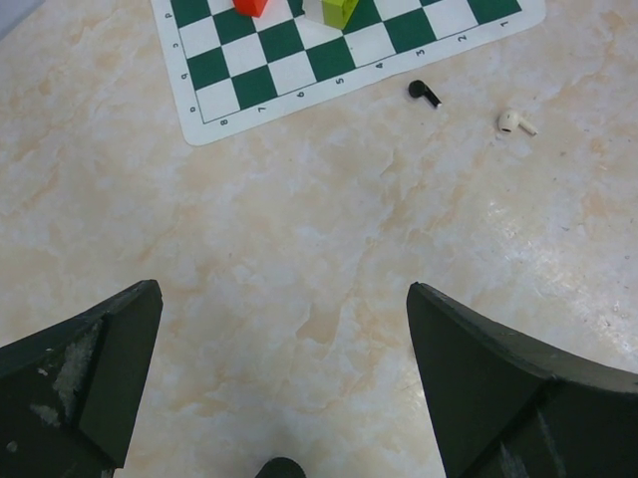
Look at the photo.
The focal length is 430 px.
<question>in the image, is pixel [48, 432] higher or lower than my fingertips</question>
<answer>lower</answer>
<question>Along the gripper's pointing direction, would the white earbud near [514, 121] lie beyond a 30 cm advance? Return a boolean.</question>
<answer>false</answer>
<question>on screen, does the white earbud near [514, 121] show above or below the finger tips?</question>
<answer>above</answer>
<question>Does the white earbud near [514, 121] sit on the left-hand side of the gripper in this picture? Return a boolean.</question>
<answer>false</answer>
